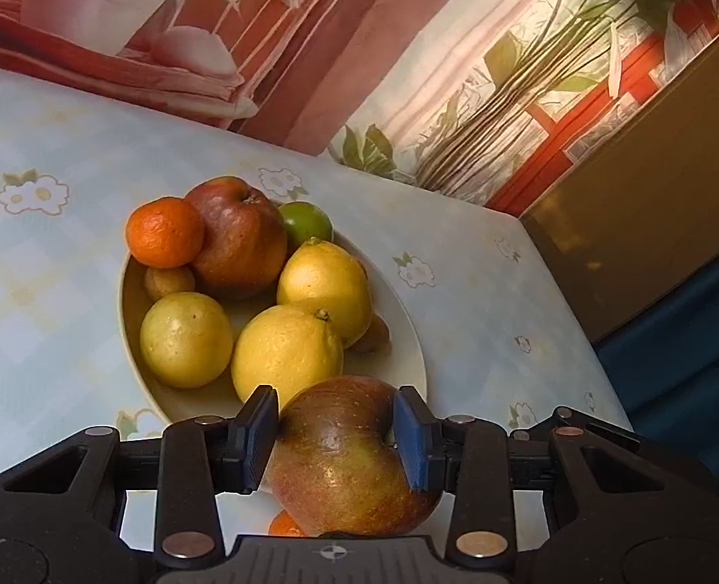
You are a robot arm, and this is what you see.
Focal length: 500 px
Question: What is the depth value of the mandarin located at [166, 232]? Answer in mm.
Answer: 207 mm.

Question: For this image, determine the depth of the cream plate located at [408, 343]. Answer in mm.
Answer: 308 mm.

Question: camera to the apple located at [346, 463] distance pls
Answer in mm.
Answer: 125 mm.

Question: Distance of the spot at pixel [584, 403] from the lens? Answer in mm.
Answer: 449 mm.

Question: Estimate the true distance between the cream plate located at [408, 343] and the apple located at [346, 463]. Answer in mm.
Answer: 187 mm.

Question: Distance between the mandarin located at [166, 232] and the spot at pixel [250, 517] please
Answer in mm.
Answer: 134 mm.

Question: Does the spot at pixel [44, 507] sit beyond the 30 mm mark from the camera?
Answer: Yep.

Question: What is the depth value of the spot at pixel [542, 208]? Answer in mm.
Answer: 742 mm.

